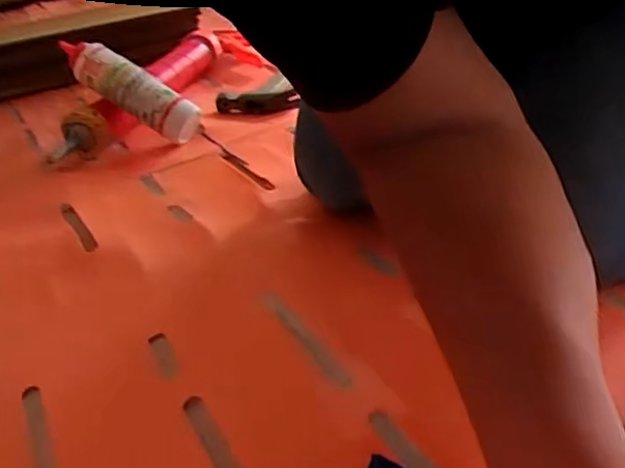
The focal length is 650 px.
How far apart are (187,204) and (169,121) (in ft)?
0.630

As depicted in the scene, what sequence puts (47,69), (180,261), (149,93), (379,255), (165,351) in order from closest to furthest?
(165,351)
(379,255)
(180,261)
(149,93)
(47,69)

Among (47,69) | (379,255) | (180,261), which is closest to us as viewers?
(379,255)

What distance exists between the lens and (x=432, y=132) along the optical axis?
35.1 cm

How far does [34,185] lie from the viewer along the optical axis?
0.854 m

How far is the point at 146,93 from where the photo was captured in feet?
2.750

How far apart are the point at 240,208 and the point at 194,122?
254 millimetres

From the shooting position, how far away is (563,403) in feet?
0.902

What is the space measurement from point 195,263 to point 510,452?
1.420 ft

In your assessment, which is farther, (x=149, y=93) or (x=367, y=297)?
(x=149, y=93)

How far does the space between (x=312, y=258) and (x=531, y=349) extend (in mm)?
392

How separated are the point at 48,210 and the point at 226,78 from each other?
1.515 feet

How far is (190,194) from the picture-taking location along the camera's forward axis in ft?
2.349

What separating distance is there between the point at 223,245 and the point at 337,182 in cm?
12.9

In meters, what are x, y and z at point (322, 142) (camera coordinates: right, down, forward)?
(0.010, -0.093, 0.653)

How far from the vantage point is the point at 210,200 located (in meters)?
0.698

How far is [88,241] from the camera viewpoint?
643mm

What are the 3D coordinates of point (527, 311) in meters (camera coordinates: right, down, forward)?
(0.100, 0.036, 0.304)

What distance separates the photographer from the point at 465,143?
13.92 inches

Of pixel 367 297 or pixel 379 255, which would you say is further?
pixel 367 297

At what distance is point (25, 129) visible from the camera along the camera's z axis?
0.994 metres

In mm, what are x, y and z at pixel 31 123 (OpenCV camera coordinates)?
(-444, -175, 1009)

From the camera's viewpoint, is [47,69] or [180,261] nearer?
[180,261]
